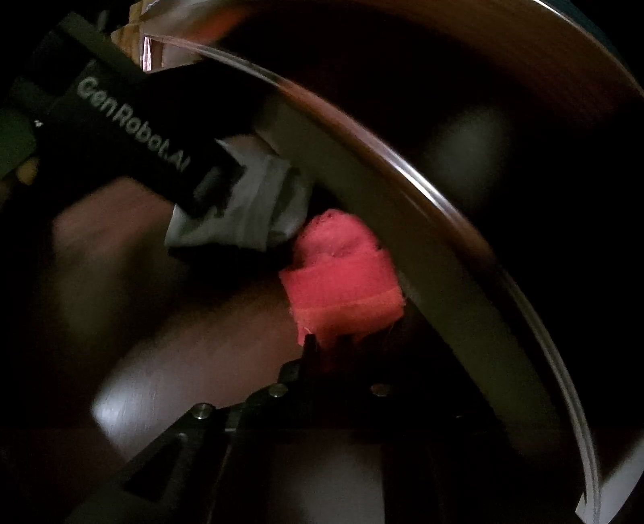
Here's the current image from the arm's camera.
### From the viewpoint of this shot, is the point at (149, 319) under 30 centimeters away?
yes

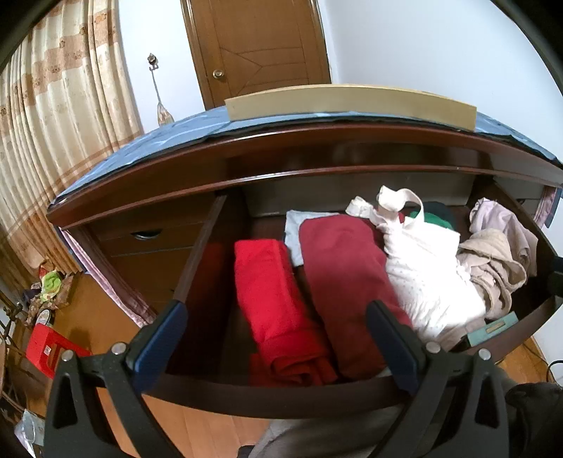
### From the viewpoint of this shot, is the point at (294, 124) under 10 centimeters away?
no

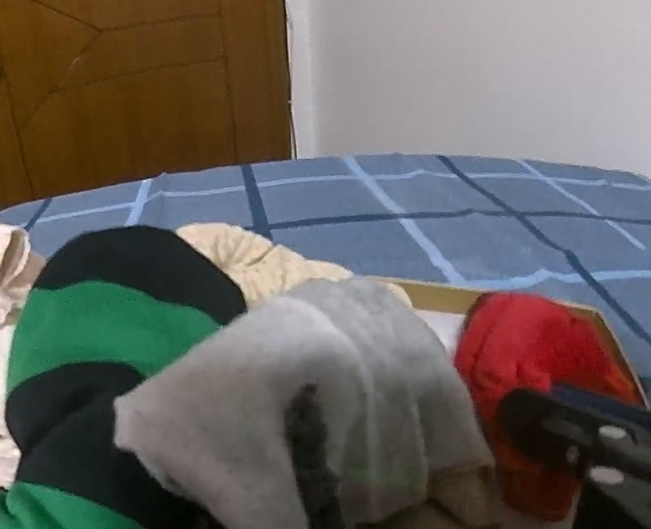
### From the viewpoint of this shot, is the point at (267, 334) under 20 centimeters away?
yes

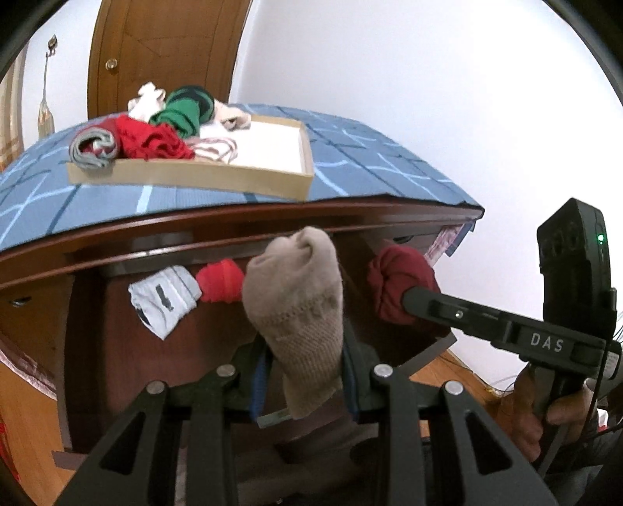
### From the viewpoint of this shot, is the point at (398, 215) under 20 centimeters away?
no

